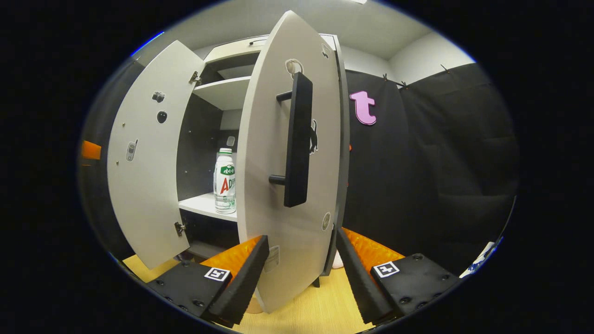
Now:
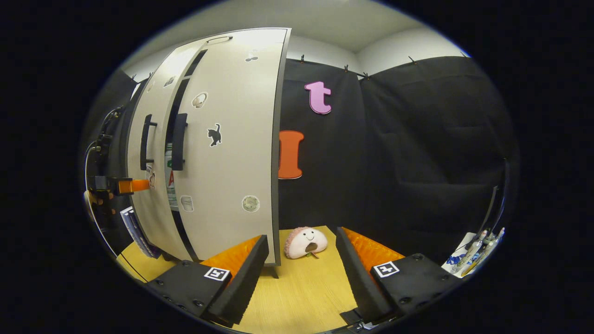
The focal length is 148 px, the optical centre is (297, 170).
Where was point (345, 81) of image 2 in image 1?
[387, 91]
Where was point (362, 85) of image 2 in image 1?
[402, 94]
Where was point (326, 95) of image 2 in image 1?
[370, 106]
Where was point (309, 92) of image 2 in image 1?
[354, 102]
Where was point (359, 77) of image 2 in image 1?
[398, 86]
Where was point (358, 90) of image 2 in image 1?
[399, 100]
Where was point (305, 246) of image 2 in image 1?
hidden
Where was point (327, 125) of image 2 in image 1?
[373, 136]
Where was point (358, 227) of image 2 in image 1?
[399, 239]
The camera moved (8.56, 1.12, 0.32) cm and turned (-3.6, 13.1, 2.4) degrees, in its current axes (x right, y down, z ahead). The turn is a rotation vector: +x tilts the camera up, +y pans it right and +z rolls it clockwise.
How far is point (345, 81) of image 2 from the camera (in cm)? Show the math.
Match in image 1: (387, 91)
Lens distortion: too large to triangulate
Depth by eye: about 96.1 cm
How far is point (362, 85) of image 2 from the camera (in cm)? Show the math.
Match in image 1: (402, 94)
Lens distortion: too large to triangulate
Depth by eye: about 99.6 cm
